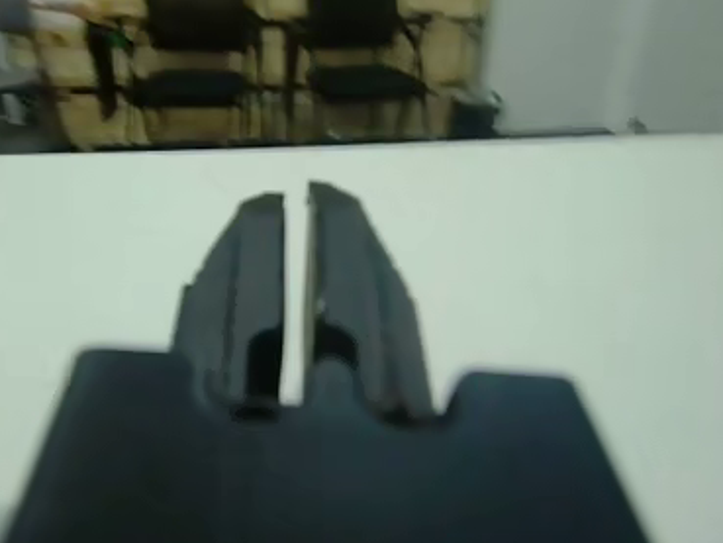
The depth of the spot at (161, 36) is 226.2 cm.
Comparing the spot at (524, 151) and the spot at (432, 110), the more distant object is the spot at (432, 110).
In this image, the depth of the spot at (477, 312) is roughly 38.9 cm.
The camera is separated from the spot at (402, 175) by 56.8 cm.
